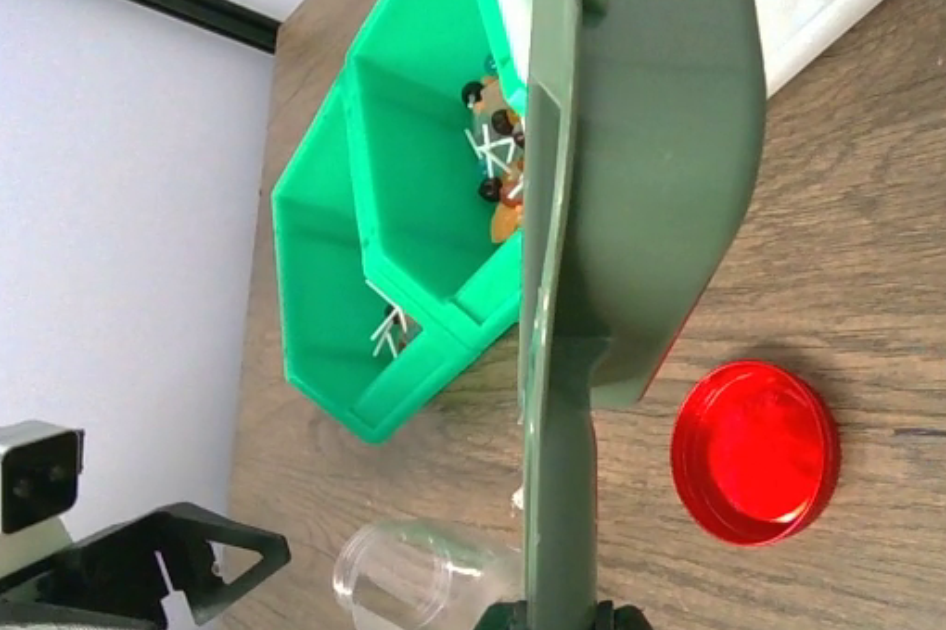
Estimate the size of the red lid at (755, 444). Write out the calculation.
Actual span ≈ 6.4 cm
Endpoints: (755, 362), (755, 543)
Span in the image = 543 - 362 = 181 px
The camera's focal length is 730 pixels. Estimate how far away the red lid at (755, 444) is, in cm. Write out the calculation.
Depth = focal length · actual span / span in the image = 730 · 6.4 / 181 = 25.8 cm
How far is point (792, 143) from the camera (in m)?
0.266
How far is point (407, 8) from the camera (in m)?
0.374
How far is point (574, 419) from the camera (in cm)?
9.0
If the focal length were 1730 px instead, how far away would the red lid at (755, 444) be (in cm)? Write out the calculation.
Depth = focal length · actual span / span in the image = 1730 · 6.4 / 181 = 61.2 cm
